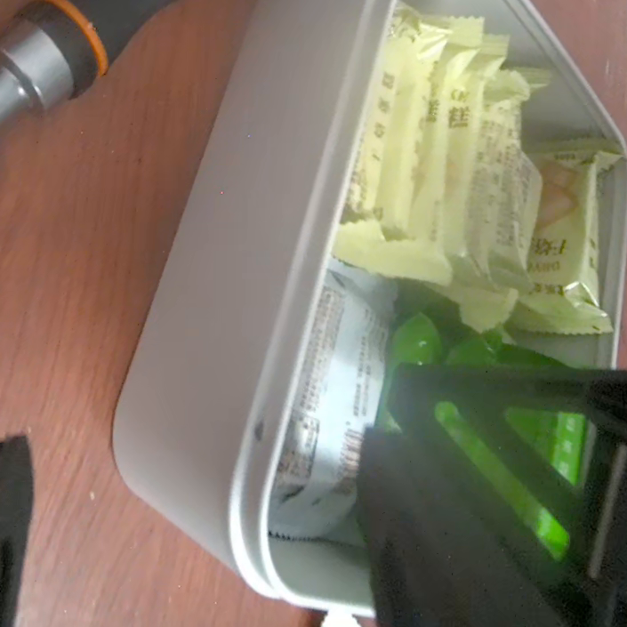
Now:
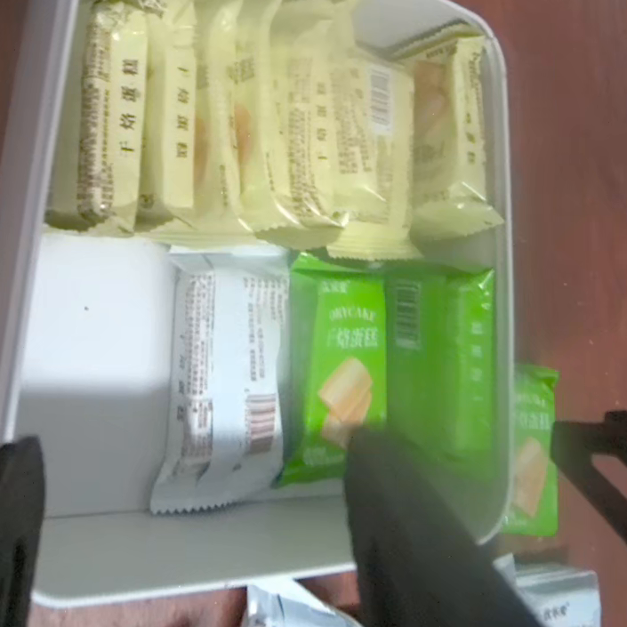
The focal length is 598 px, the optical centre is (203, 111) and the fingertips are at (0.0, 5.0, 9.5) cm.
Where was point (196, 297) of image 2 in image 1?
[328, 312]
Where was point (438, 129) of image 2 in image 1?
[560, 228]
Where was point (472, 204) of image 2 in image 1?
[586, 306]
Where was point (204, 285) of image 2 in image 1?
[335, 302]
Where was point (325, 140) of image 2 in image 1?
[492, 206]
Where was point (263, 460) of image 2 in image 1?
[339, 502]
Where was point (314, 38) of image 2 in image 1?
[504, 109]
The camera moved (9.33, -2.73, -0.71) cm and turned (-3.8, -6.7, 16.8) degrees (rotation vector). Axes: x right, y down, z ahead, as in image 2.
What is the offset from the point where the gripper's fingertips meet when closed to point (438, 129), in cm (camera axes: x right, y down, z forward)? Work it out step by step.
Match in image 1: (560, 228)
Lens distortion: small
Corrected for the turn = (560, 228) rotated by (3.8, 6.7, -16.8) degrees = (674, 69)
Disparity in x = 674 - 438 = 236 px
Pixels from centre = 674 - 203 = 471 px
Depth = (focal length * move right - pixels from centre * move ahead) / disparity = (598 * 9.33 - 471 * (-0.71)) / 236 = (5579.34 - (-334.41)) / 236 = 5913.75 / 236 = 25.1 cm
Right of the camera = (x - centre x) * depth / focal length = (438 - 203) * 25.1 / 598 = 9.9 cm
Down from the camera = (y - centre y) * depth / focal length = (129 - 111) * 25.1 / 598 = 0.8 cm
From the fingertips = (right, down, depth) - fingertips = (9.9, 0.8, 25.1) - (0.0, 5.0, 9.5) = (9.9, -4.2, 15.6) cm
Is that point where the fingertips would close? no
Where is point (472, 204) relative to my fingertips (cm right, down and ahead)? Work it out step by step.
Match in image 1: (586, 306)
Lens distortion: small
Corrected for the turn = (586, 306) rotated by (3.8, 6.7, -16.8) degrees = (725, 141)
Disparity in x = 725 - 472 = 253 px
Pixels from centre = 725 - 203 = 522 px
Depth = (focal length * move right - pixels from centre * move ahead) / disparity = (598 * 9.33 - 522 * (-0.71)) / 253 = (5579.34 - (-370.62)) / 253 = 5949.96 / 253 = 23.5 cm
Right of the camera ~ 10.6 cm
Down from the camera ~ 3.5 cm
From the fingertips = (right, down, depth) - fingertips = (10.6, 3.5, 23.5) - (0.0, 5.0, 9.5) = (10.6, -1.5, 14.0) cm
Is that point where the fingertips would close? no
